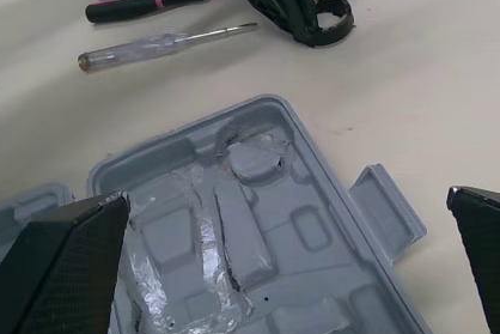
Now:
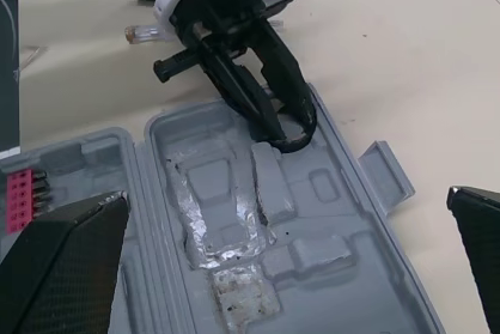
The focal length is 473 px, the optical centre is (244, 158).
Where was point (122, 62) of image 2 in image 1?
[73, 100]
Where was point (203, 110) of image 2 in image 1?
[160, 147]
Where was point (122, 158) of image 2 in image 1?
hidden
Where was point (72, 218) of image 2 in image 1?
on the gripper
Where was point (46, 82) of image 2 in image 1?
out of view
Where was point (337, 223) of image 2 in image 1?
[331, 278]
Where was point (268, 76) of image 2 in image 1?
moved
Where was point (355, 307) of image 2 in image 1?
out of view
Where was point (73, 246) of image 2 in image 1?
on the gripper
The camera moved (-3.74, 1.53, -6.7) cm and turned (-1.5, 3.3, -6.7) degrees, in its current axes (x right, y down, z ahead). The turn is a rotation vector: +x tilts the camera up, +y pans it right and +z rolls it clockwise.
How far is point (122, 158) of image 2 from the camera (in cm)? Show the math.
In image 1: hidden, so can't triangulate
Depth by eye ≈ 33.3 cm
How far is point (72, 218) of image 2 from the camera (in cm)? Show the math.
In image 1: it moves with the camera, so can't triangulate
Depth by eye ≈ 7.8 cm
